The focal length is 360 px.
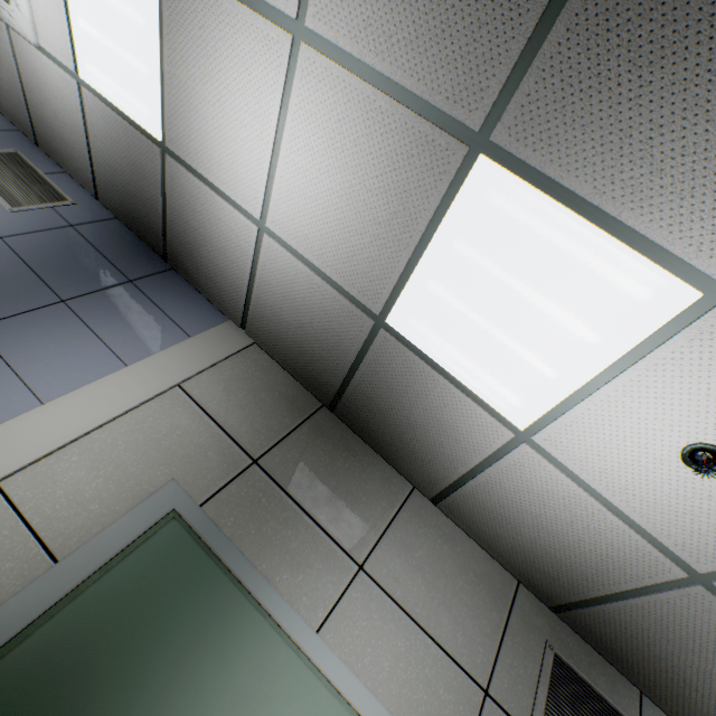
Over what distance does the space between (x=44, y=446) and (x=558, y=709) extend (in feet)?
10.5

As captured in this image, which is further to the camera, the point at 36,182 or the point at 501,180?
the point at 36,182

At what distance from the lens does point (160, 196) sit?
2789 millimetres

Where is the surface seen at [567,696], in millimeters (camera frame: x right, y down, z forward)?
(1221, 1970, 2084)

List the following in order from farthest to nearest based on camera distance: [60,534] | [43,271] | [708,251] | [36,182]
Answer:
[36,182] → [43,271] → [60,534] → [708,251]

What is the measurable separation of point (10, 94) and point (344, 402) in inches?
172

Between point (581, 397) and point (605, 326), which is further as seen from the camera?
point (581, 397)

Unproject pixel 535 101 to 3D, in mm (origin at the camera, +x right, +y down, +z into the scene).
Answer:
(626, -907, 1265)

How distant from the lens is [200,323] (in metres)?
2.90

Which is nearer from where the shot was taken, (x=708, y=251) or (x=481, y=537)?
(x=708, y=251)

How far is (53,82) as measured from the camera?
2926 millimetres

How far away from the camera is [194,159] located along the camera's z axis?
7.84 feet

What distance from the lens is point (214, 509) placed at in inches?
81.4

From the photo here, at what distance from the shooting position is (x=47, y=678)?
57.0 inches

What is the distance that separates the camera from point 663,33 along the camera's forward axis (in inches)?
40.8

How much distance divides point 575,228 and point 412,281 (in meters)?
0.75

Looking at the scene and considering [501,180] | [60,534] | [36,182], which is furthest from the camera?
[36,182]

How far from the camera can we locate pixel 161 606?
67.3 inches

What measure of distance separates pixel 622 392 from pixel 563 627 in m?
1.83

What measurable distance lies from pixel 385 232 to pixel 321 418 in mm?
1489

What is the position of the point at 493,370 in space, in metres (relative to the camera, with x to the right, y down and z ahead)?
(0.69, 0.07, 1.83)

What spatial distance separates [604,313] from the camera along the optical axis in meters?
1.44

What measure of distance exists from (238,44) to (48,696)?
9.94 ft
